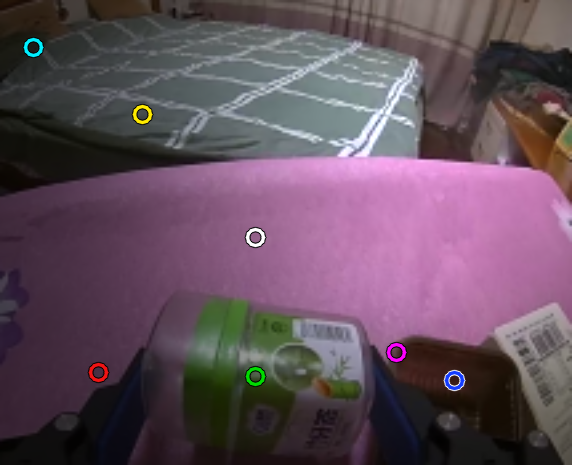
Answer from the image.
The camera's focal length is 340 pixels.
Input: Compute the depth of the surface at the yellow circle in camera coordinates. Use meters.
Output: 0.726 metres
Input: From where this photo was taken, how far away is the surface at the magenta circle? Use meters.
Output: 0.125 metres
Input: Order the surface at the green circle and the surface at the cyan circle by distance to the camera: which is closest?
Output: the surface at the green circle
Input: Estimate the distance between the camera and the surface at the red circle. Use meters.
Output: 0.120 metres
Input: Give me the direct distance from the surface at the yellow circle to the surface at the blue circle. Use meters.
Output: 0.806 metres
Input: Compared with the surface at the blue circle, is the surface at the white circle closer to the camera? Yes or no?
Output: no
